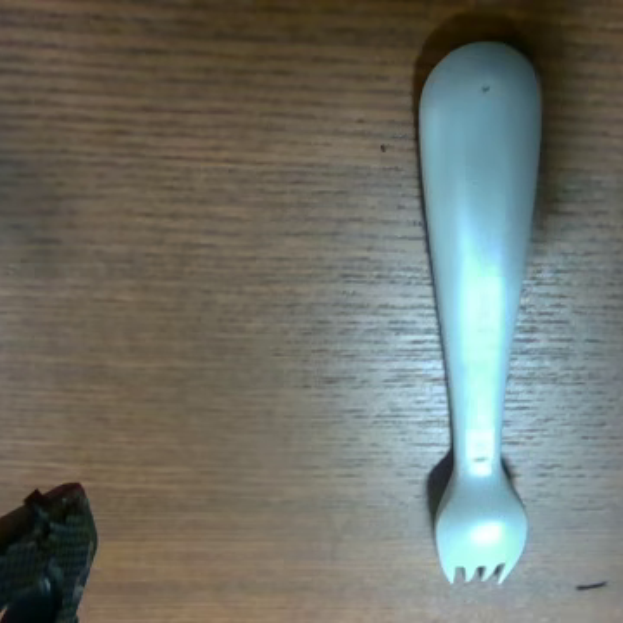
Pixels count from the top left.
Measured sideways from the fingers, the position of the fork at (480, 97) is 0.020 m right.
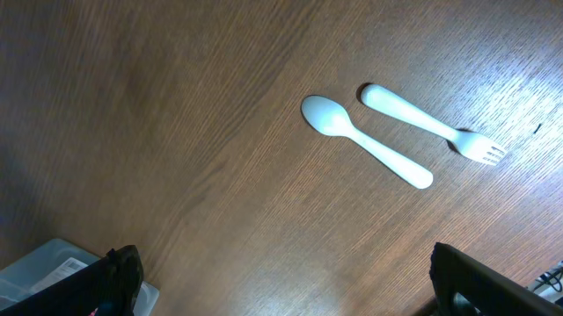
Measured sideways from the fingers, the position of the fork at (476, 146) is 0.192 m right.
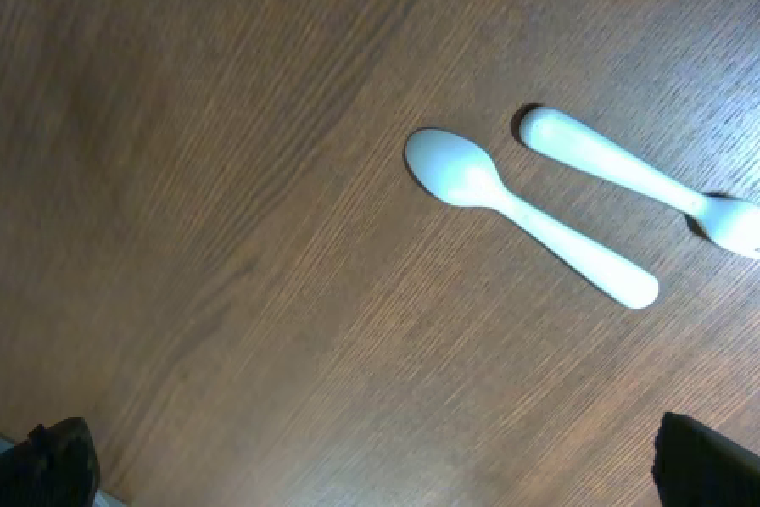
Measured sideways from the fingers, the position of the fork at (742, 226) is 0.192 m right.
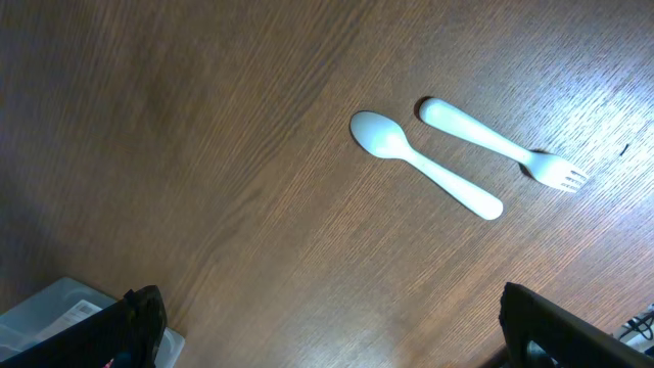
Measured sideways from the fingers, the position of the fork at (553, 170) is 0.192 m right.
